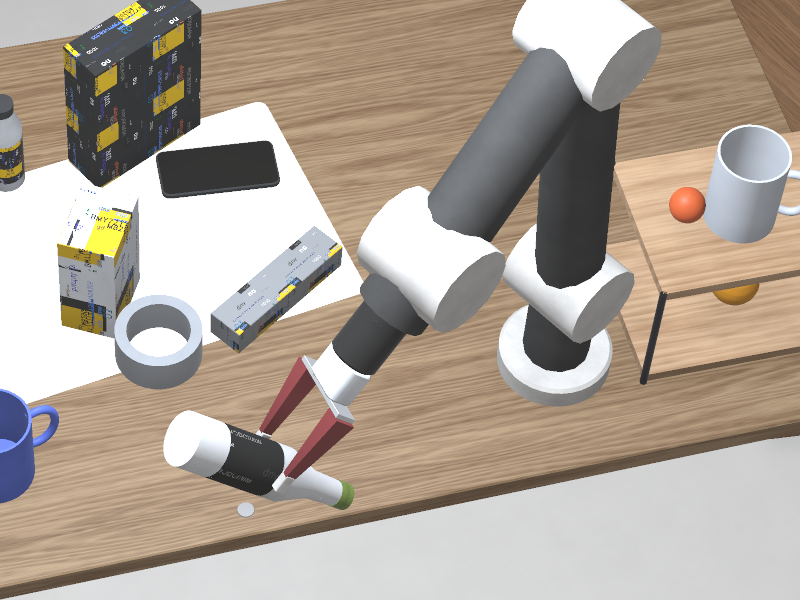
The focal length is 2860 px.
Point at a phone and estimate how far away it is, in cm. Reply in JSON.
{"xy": [217, 169], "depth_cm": 356.8}
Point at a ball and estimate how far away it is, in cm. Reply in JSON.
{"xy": [687, 205], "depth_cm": 331.7}
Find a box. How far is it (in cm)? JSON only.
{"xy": [132, 86], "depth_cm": 344.6}
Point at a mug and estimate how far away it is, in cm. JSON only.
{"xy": [19, 443], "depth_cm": 319.8}
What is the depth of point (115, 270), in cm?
331.2
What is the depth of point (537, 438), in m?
3.371
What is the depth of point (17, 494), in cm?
327.3
